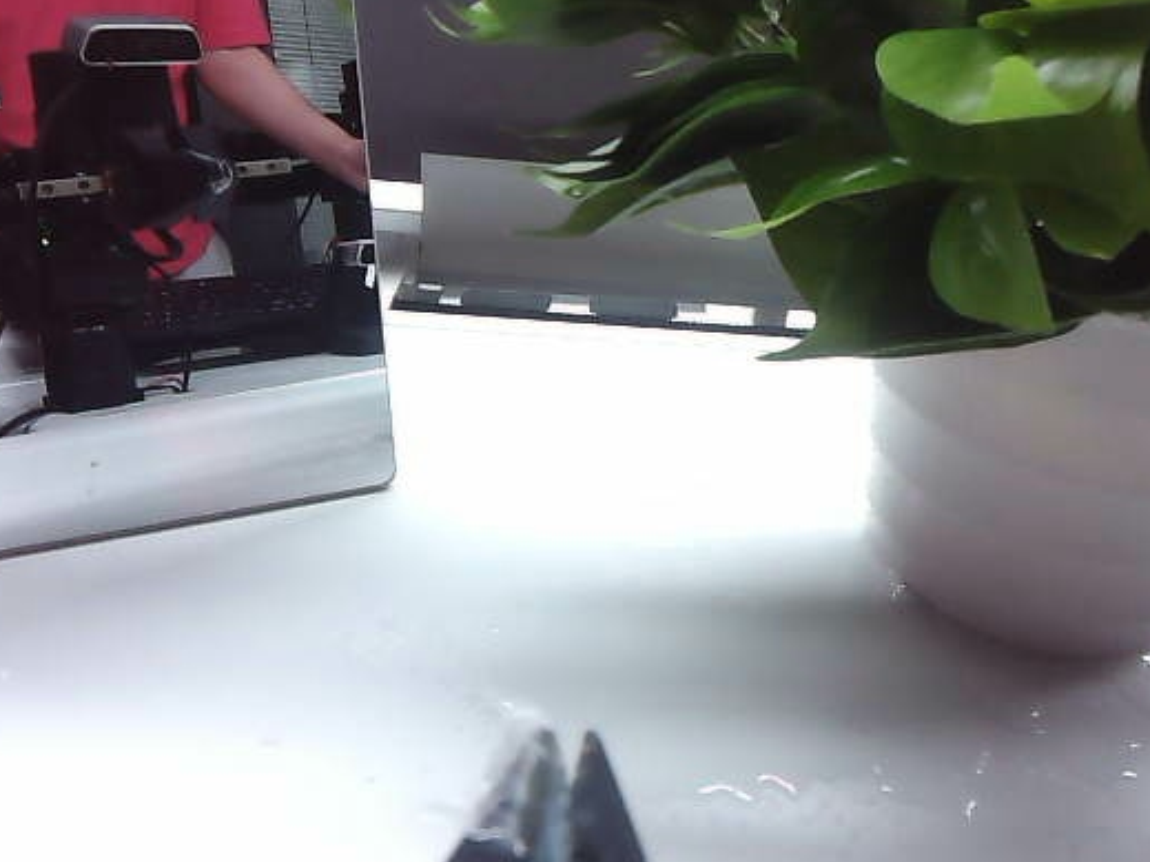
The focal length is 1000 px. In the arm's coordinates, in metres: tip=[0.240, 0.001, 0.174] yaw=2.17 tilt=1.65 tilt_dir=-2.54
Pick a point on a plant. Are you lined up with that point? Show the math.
Plant: at (1022, 89)
Spot straight below the gripper: below the picture
Error right in the picture ≈ 0.072 m
Error up in the picture ≈ 0.119 m
Picture right, in the arm's axes = (cos(yaw), sin(yaw)) = (cos(2.17), sin(2.17)) = (-0.564, 0.826)
Picture up, in the arm's axes = (-sin(yaw), cos(yaw)) = (-0.826, -0.564)
Move = error right * picture right + error up * picture up = 0.072 * (-0.564, 0.826) + 0.119 * (-0.826, -0.564) = (-0.139, -0.008) m
Goal = tip + move = (0.240, 0.001) + (-0.139, -0.008) = (0.101, -0.007) m
Distance to move = sqrt((-0.139)^2 + (-0.008)^2) = 0.139 m
Lined up (within 0.02 m)? 0.139 >= 0.02, so no
